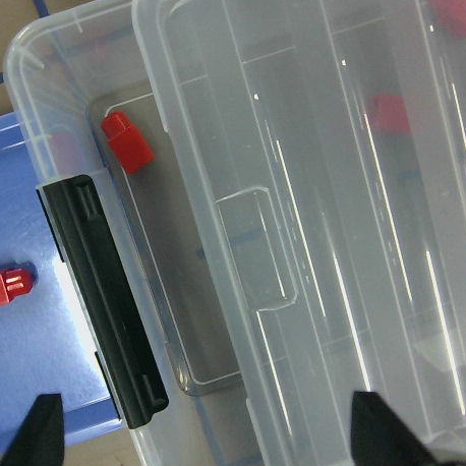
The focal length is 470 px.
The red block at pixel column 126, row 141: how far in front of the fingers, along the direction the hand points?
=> About 11.6 inches
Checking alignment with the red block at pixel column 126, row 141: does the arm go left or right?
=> Left
